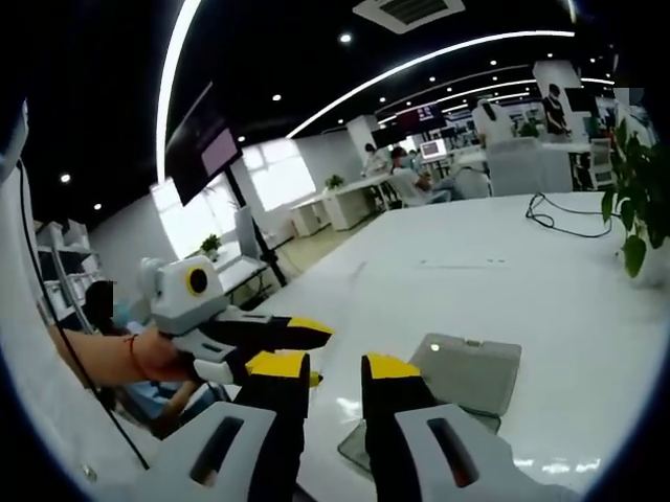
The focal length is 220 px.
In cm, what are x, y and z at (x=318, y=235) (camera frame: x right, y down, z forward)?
(-36.8, -43.5, 479.3)

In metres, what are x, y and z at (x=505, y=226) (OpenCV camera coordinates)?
(0.558, -0.097, 0.570)

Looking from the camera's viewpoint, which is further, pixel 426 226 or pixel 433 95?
pixel 433 95

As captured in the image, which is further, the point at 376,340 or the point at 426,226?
the point at 426,226

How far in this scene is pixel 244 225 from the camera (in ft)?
2.924

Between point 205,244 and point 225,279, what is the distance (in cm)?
245.0

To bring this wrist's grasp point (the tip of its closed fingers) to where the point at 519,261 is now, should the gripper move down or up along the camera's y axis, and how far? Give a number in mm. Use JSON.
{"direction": "up", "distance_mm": 47}

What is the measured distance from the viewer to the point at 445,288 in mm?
461

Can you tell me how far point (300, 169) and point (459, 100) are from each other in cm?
514.7

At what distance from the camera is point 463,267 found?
0.498m

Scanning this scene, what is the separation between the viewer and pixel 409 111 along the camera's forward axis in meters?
2.217

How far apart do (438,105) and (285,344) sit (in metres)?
2.907

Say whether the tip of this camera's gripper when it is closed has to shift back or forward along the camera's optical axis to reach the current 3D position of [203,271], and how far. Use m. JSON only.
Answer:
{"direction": "forward", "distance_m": 0.057}

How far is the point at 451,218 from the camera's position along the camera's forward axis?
81.4cm

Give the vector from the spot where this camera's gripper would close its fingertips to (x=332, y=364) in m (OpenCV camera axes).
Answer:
(-0.010, 0.148, 0.266)

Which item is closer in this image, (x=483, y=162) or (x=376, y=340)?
(x=376, y=340)

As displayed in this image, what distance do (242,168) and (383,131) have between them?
134.15 inches

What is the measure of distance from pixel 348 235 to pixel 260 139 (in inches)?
145.38

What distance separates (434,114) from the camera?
207.2 cm

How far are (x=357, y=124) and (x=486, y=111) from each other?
4613 mm

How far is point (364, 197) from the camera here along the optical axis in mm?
4360

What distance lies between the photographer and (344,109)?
4.878 meters

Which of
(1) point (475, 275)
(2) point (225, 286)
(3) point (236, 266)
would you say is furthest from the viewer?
(3) point (236, 266)

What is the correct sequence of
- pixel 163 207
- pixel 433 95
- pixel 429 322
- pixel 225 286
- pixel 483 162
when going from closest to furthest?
1. pixel 429 322
2. pixel 225 286
3. pixel 483 162
4. pixel 163 207
5. pixel 433 95

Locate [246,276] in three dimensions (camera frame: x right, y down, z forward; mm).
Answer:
(-344, 80, 805)

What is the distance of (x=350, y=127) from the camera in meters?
5.575

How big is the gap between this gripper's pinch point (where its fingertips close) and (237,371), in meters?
0.078
